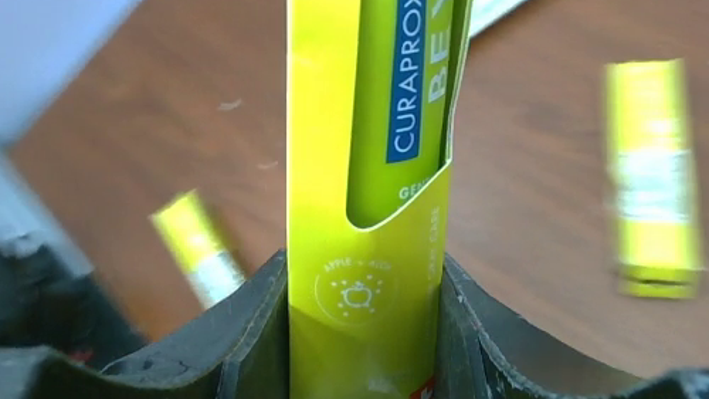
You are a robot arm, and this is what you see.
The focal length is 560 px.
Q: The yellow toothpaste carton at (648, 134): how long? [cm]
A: 17.3 cm
